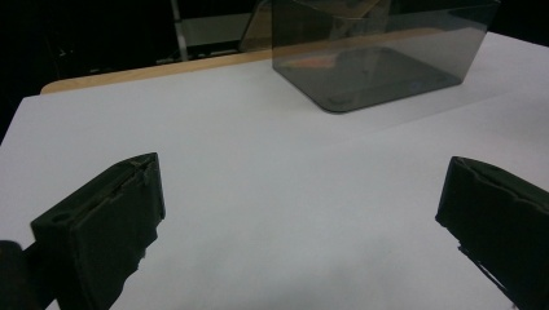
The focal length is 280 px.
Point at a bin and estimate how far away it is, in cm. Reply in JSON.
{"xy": [374, 58], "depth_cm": 28.0}
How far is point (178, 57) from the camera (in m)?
1.61
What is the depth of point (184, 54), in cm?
160.2
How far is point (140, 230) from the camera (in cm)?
7.6
